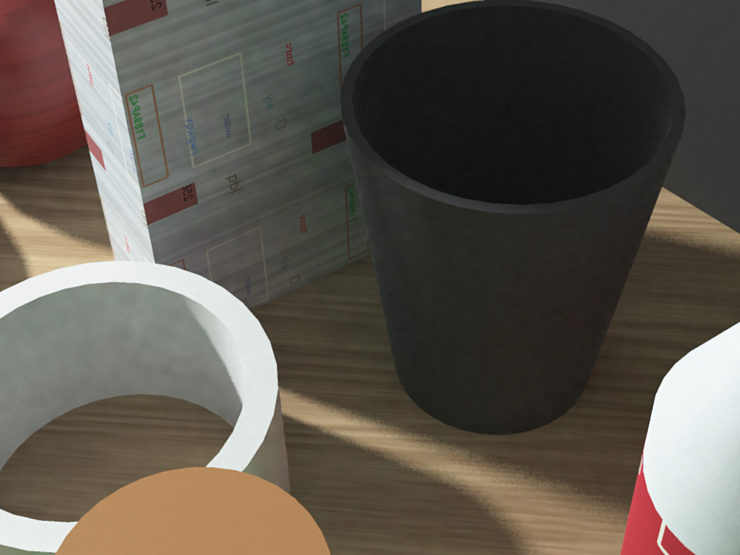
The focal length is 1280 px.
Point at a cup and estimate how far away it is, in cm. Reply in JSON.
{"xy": [506, 135], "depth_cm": 36.8}
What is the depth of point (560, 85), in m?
0.353
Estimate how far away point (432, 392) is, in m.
0.360
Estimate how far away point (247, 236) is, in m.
0.379
